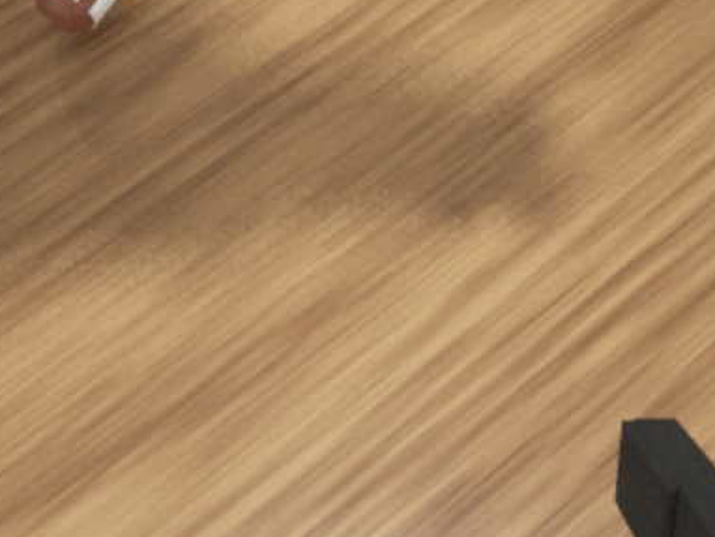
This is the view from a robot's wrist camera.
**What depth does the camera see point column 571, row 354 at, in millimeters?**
Roughly 224 mm from the viewpoint.

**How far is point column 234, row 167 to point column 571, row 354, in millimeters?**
I get 99 mm.

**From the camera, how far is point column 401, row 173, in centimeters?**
It's 23 cm away.

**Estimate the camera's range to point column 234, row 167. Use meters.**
Its depth is about 0.23 m.

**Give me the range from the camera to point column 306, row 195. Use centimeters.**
About 23 cm from the camera.

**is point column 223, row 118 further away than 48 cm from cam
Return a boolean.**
false

